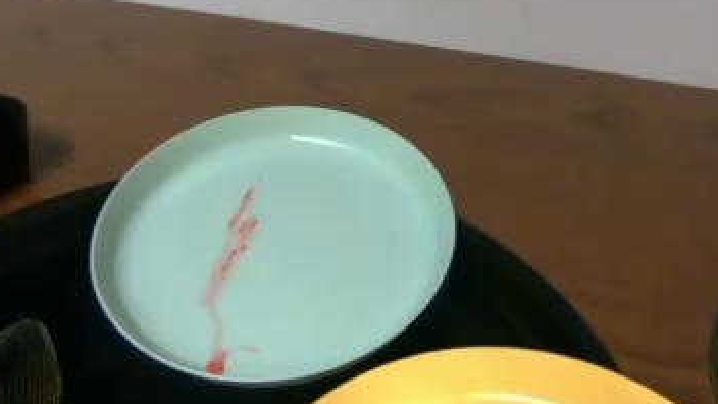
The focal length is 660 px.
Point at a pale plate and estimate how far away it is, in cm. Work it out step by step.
Location: (335, 268)
Endpoints: (92, 245), (451, 245)
Apparent size = 451 − 92 = 359 px
Physical size ≈ 17.8 cm
Distance = focal length × physical size ÷ apparent size = 660 × 17.8 ÷ 359 = 32.7 cm
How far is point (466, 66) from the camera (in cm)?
59.0
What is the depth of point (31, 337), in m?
0.090
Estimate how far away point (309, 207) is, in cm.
36.7
